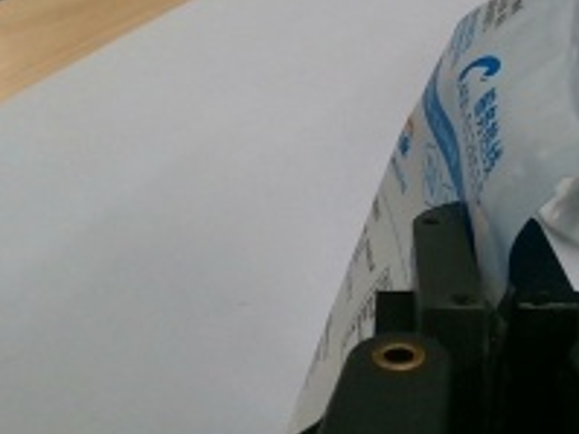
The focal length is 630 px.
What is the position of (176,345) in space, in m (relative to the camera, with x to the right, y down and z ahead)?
(-0.045, 0.052, 0.267)

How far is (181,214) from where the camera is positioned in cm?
30.9

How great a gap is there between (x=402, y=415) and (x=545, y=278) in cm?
3.4

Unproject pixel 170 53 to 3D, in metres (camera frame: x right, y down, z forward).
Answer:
(-0.065, -0.092, 0.379)

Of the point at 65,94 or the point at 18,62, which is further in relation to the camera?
the point at 18,62

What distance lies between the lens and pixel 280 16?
0.41 meters

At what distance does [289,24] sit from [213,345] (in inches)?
8.92

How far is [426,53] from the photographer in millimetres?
408

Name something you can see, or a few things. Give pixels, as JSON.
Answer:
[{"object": "pouch", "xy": [562, 74]}]

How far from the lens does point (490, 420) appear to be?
82 millimetres

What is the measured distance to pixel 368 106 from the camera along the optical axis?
370mm

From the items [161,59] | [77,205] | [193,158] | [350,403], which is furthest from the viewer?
[161,59]

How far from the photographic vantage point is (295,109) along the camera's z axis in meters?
0.36

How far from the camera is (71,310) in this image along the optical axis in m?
0.27

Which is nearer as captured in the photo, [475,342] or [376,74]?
[475,342]

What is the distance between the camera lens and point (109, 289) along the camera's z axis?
280 millimetres

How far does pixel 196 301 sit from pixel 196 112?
117 millimetres

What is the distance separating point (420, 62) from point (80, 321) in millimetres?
256
